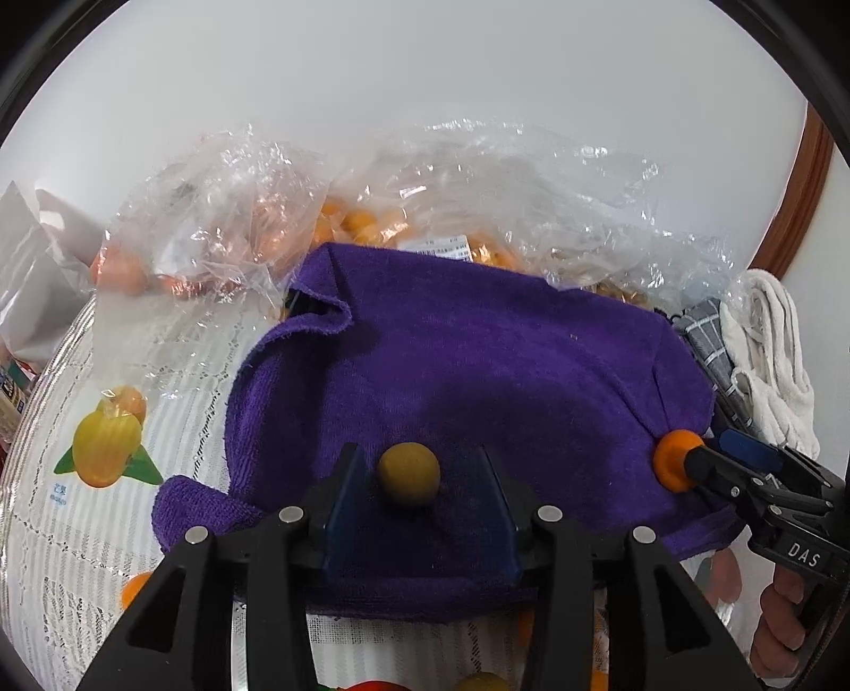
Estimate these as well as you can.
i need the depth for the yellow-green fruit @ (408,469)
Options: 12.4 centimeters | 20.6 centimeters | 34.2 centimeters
12.4 centimeters
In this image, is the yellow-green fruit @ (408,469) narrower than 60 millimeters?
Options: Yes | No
Yes
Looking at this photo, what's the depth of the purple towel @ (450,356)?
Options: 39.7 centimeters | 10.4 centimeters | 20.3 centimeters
20.3 centimeters
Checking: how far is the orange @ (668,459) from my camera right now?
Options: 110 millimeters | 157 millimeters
157 millimeters
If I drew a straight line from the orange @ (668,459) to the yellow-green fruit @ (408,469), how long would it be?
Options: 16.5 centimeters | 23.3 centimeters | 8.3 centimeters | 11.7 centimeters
16.5 centimeters
